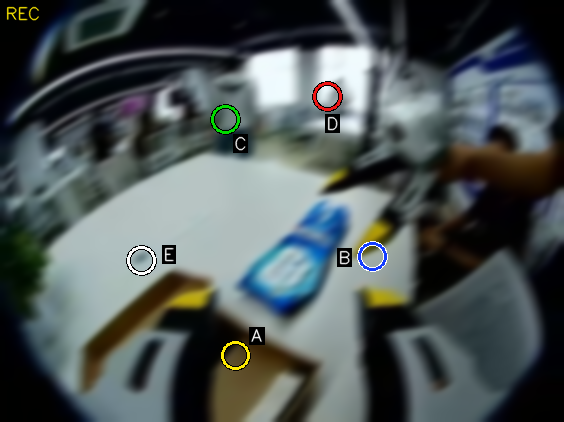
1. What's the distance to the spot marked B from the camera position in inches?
15.6
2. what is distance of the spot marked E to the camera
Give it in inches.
14.0
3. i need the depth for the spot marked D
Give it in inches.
162.6
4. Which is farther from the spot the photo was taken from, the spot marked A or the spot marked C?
spot marked C
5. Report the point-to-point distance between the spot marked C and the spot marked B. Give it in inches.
69.9
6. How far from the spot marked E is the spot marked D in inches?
199.5
